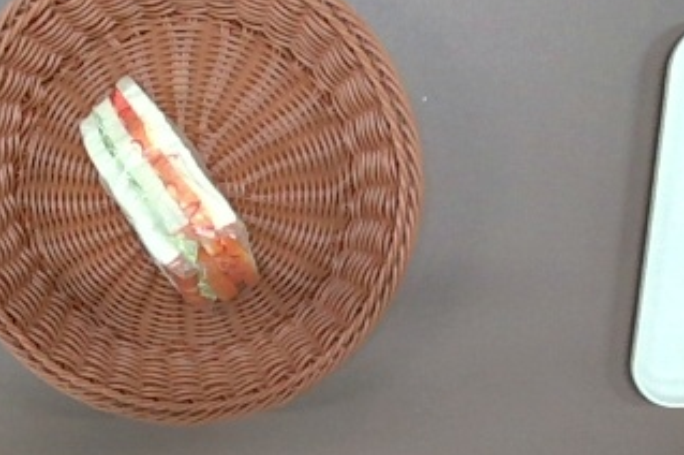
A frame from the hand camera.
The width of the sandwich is 1.9 inches.
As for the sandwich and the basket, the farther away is the basket.
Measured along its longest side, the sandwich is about 5.8 inches.
